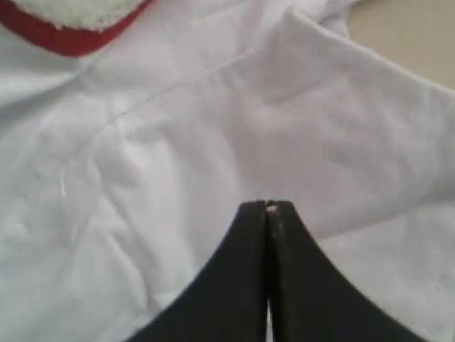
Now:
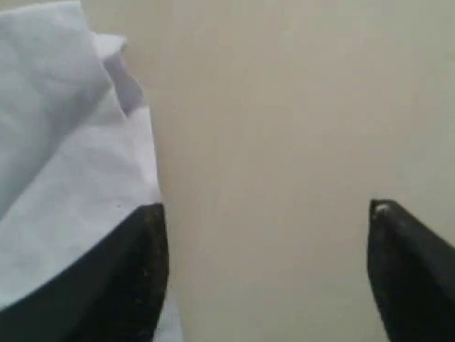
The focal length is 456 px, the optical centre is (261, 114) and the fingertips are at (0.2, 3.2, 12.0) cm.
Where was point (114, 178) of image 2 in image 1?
[446, 258]
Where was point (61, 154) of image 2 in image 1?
[410, 217]
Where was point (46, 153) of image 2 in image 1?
[400, 211]
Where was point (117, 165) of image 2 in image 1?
out of view
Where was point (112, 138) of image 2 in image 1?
out of view
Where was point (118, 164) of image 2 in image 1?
out of view
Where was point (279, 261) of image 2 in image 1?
out of view
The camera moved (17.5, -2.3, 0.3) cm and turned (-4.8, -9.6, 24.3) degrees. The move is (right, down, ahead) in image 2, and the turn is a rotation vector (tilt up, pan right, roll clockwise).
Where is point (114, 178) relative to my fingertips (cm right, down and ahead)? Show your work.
Same point in image 1: (446, 258)
Lens distortion: small
Corrected for the turn = (446, 258) rotated by (4.8, 9.6, -24.3) degrees = (577, 118)
Parallax in x = 577 - 114 = 463 px
Pixels from centre = 577 - 261 = 316 px
Depth = (focal length * move right - pixels from centre * move ahead) / parallax = (456 * 17.5 - 316 * 0.3) / 463 = (7980 - 94.8) / 463 = 7885.2 / 463 = 17.0 cm
Right of the camera = (x - centre x) * depth / focal length = (114 - 261) * 17.0 / 456 = -5.5 cm
Down from the camera = (y - centre y) * depth / focal length = (178 - 114) * 17.0 / 456 = 2.4 cm
From the fingertips = (right, down, depth) - fingertips = (-5.5, 2.4, 17.0) - (0.2, 3.2, 12.0) = (-5.7, -0.8, 5.0) cm
Would closing now pinch that exact spot? no
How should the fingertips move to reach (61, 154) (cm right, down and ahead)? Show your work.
Same point in image 1: (410, 217)
Lens distortion: small
Corrected for the turn = (410, 217) rotated by (4.8, 9.6, -24.3) degrees = (520, 94)
Parallax in x = 520 - 61 = 459 px
Pixels from centre = 520 - 261 = 259 px
Depth = (focal length * move right - pixels from centre * move ahead) / parallax = (456 * 17.5 - 259 * 0.3) / 459 = (7980 - 77.7) / 459 = 7902.3 / 459 = 17.2 cm
Right of the camera = (x - centre x) * depth / focal length = (61 - 261) * 17.2 / 456 = -7.5 cm
Down from the camera = (y - centre y) * depth / focal length = (154 - 114) * 17.2 / 456 = 1.5 cm
From the fingertips = (right, down, depth) - fingertips = (-7.5, 1.5, 17.2) - (0.2, 3.2, 12.0) = (-7.7, -1.7, 5.2) cm
Would closing now pinch that exact spot? no
